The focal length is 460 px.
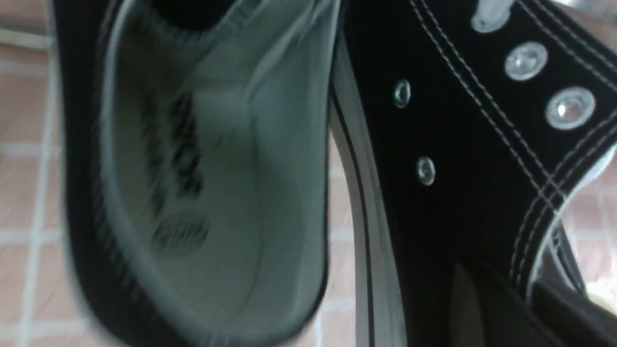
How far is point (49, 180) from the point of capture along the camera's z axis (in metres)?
0.225

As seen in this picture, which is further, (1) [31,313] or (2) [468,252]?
(1) [31,313]

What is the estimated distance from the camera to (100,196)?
0.331ft

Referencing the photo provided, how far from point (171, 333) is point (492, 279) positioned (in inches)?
2.62

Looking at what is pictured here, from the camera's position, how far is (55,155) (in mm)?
229

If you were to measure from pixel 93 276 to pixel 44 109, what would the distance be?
0.169 metres

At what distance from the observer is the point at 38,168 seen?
0.732ft

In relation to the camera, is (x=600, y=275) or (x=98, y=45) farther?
(x=600, y=275)

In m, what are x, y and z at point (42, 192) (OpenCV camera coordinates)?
(-0.128, 0.009, 0.222)

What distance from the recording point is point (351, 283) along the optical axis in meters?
0.283

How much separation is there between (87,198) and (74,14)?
45 millimetres

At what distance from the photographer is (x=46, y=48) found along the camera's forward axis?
238 millimetres

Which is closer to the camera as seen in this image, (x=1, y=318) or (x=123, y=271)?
(x=123, y=271)

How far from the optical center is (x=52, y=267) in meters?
0.216

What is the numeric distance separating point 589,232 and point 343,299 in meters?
0.282

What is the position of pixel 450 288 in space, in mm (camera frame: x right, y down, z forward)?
(33, 27, 106)

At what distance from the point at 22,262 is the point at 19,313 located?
2.3 cm

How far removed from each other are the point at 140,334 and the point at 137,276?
0.012m

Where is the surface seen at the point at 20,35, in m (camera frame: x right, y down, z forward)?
(-0.146, -0.070, 0.234)

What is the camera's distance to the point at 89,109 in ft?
0.350

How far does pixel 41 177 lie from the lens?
22.3cm

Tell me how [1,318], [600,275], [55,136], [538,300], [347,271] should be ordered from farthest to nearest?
[600,275] > [347,271] > [55,136] > [1,318] > [538,300]

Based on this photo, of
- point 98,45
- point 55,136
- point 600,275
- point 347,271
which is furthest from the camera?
point 600,275
